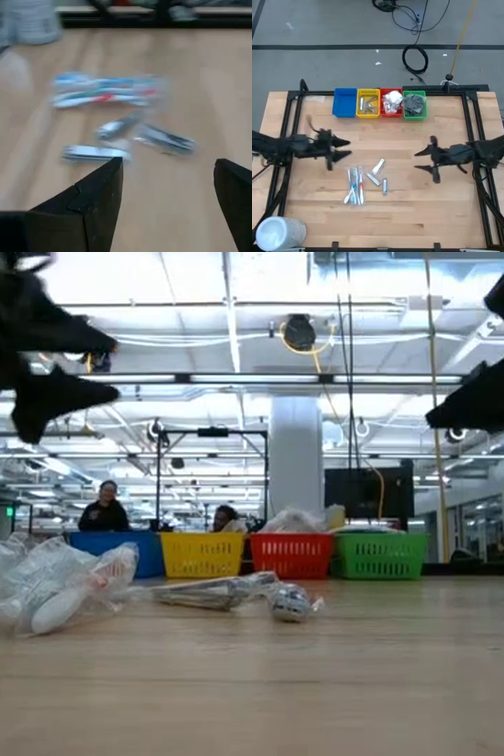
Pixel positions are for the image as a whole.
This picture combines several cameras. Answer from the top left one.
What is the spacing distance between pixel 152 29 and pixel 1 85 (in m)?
0.370

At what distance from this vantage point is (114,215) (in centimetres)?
8.9

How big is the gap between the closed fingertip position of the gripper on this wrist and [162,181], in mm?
150

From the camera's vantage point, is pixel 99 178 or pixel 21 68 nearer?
pixel 99 178

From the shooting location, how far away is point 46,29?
0.515 metres

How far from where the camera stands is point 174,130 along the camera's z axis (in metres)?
0.306

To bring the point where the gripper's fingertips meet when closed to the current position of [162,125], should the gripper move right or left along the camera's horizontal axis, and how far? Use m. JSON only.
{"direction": "right", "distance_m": 0.031}

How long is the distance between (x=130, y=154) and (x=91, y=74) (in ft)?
0.675

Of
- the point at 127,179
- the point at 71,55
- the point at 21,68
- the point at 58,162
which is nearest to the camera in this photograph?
the point at 127,179

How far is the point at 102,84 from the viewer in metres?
0.363

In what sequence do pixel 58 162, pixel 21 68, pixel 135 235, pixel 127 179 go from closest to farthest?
pixel 135 235 → pixel 127 179 → pixel 58 162 → pixel 21 68

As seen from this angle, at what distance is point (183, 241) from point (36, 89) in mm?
328

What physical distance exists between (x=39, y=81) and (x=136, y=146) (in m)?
0.232

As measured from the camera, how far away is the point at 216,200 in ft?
0.748

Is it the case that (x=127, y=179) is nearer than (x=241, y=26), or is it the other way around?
(x=127, y=179)

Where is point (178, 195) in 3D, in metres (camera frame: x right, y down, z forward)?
(0.056, 0.074, 0.236)

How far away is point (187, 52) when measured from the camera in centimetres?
47.4

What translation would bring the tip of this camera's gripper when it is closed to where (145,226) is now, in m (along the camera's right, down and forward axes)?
(-0.001, 0.077, 0.106)

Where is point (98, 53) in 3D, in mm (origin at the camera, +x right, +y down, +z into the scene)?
(-56, -153, 486)

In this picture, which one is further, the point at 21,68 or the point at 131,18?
the point at 131,18

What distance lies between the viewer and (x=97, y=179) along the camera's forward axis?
8.1cm

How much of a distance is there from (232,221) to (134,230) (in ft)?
0.484

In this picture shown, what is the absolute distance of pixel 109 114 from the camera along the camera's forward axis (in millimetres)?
339

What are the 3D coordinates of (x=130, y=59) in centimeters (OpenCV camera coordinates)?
(0.9, -13.4, 46.0)

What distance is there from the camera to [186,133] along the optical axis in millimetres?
302

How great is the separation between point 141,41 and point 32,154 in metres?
0.361

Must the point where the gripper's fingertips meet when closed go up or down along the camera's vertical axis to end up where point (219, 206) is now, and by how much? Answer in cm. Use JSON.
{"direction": "down", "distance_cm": 6.3}
